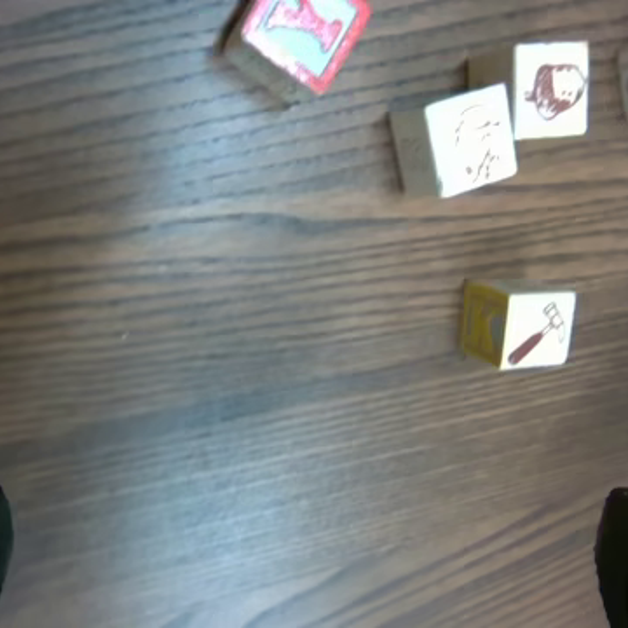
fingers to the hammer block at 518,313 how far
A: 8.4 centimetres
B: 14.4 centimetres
B
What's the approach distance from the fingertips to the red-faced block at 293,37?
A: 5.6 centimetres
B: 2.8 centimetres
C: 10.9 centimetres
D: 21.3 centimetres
C
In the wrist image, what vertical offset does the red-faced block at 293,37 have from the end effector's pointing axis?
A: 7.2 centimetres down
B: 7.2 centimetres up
B
